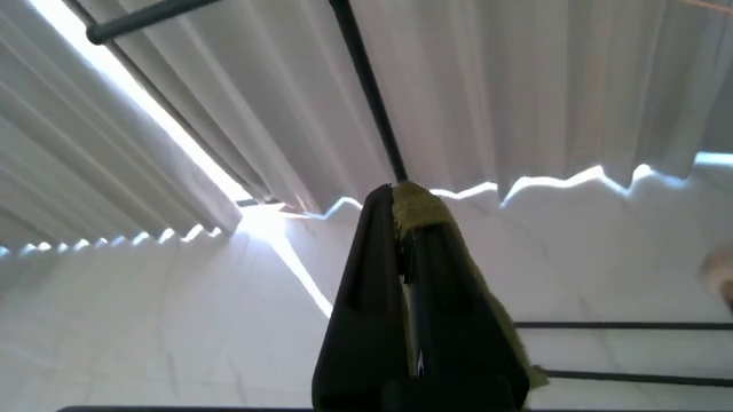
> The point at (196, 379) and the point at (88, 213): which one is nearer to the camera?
the point at (196, 379)
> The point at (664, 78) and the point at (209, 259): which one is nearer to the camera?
the point at (664, 78)
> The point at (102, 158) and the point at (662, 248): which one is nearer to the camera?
the point at (662, 248)
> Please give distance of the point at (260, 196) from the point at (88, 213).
about 96 cm
